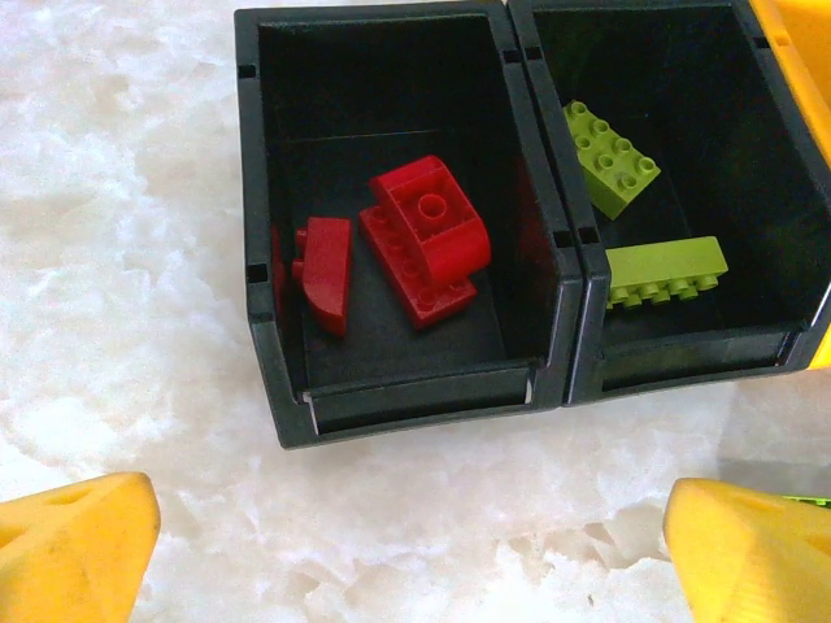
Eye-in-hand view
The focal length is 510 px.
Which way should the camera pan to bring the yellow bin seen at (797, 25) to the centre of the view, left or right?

Right

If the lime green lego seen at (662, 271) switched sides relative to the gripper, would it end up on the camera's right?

No

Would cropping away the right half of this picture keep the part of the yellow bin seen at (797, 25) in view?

No

